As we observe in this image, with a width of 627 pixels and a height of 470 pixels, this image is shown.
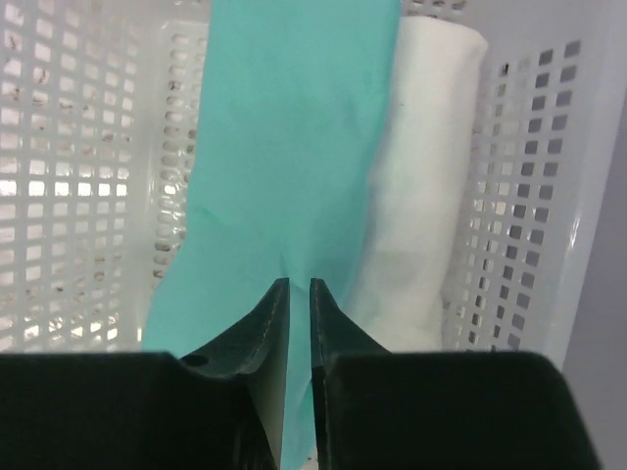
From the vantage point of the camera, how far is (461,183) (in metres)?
0.195

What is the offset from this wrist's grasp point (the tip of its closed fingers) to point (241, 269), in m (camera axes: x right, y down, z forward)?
(-0.031, -0.003, 0.045)

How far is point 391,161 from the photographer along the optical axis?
200 millimetres

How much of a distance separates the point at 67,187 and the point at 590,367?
29.2 cm

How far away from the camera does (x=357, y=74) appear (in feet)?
0.571

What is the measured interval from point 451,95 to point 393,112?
0.029 meters

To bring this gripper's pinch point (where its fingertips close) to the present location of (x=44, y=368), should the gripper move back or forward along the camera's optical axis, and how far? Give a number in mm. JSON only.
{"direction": "back", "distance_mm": 116}

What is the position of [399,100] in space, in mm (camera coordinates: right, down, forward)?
(43, -70, 198)

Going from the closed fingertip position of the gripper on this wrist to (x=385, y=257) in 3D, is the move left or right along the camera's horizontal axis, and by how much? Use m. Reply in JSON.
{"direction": "right", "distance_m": 0.043}

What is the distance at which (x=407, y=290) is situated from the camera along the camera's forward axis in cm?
20.3

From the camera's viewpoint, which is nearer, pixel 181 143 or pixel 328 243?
pixel 328 243

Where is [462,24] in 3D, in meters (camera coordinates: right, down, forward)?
(0.075, -0.109, 0.196)

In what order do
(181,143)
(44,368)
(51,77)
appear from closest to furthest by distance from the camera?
(44,368)
(51,77)
(181,143)

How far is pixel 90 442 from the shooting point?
0.097ft

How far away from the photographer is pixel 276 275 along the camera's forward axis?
0.185 m

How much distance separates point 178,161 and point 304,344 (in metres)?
0.150

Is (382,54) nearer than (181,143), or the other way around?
(382,54)

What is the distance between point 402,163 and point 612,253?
0.112 meters

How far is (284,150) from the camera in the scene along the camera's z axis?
0.185 meters

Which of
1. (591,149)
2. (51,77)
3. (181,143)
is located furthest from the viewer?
(181,143)

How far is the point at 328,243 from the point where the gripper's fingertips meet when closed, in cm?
3.8

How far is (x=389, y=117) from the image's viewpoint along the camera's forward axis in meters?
0.197

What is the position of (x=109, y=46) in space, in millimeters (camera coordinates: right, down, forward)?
(-118, -108, 216)

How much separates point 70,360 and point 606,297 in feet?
0.749

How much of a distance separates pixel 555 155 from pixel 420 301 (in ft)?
0.303

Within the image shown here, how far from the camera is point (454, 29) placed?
0.606 feet

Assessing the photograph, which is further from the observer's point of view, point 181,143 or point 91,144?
point 181,143
